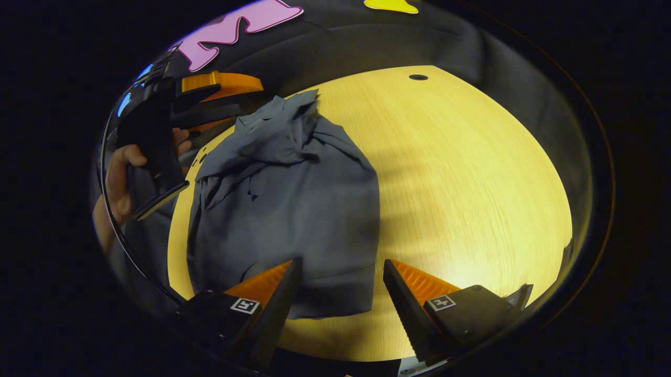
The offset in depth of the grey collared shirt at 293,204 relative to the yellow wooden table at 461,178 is 6 cm.
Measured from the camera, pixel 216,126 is 54 cm away.
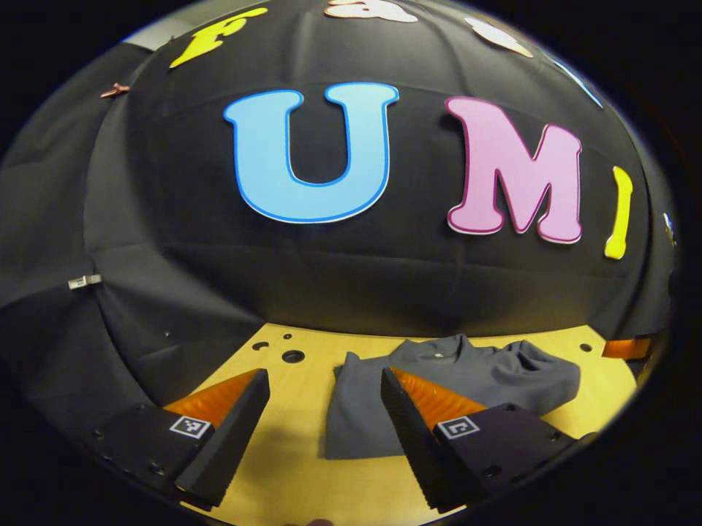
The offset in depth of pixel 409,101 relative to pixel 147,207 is -12 cm.
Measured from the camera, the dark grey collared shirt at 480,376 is 37 cm away.
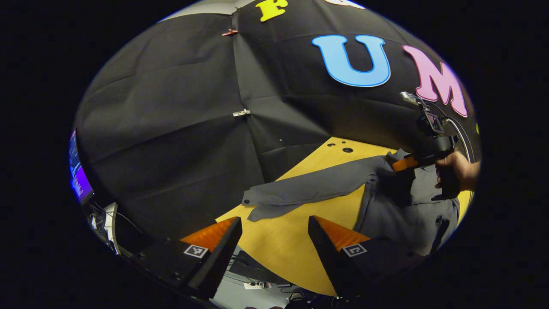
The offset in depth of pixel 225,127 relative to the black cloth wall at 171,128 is 18 cm.
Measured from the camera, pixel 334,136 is 74 cm away.
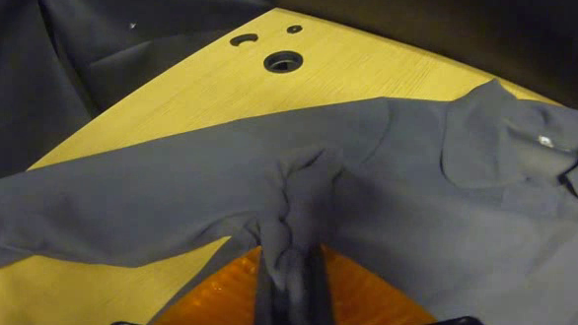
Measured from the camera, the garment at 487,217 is 23 cm away.
